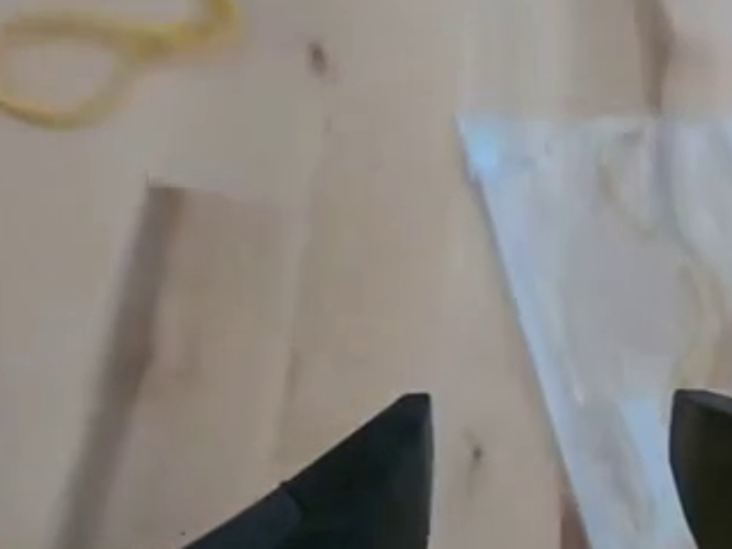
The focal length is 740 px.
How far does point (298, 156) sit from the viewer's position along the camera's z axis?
0.23m

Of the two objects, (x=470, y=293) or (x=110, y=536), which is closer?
(x=110, y=536)

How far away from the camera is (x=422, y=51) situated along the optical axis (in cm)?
25.8

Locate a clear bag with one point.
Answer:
(664,312)

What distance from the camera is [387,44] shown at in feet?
0.83

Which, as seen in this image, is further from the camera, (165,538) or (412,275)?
(412,275)

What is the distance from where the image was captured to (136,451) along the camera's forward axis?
0.18 metres

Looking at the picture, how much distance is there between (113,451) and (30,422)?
1.9 centimetres

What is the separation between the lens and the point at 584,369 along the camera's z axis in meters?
0.23

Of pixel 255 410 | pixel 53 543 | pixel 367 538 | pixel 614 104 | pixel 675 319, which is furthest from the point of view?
pixel 614 104

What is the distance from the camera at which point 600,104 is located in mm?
280

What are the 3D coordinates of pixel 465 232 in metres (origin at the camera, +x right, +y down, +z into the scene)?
(0.033, -0.014, 0.238)

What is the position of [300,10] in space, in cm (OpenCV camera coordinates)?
(-2.0, -8.5, 24.7)

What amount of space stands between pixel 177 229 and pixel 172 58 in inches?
2.11

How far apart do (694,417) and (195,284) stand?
14.3cm

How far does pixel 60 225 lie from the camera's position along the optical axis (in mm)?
198

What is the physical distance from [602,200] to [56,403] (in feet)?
0.61

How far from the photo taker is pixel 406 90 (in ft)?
0.82
